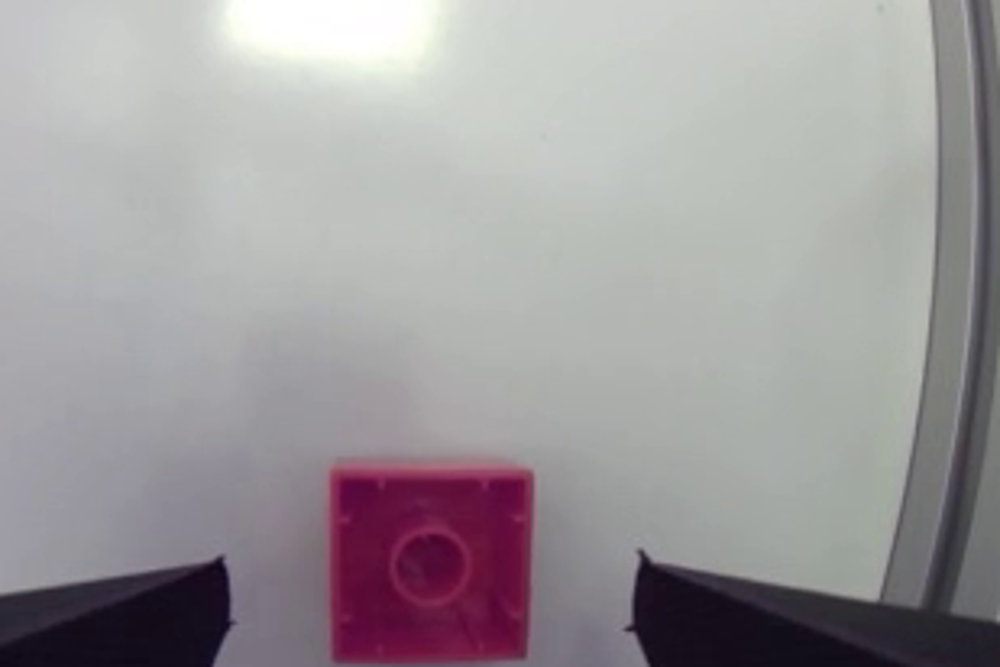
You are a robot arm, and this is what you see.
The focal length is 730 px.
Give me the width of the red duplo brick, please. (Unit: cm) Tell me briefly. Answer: About 3.2 centimetres, judging by the image.
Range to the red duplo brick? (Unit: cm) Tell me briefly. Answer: That's 11.6 centimetres.
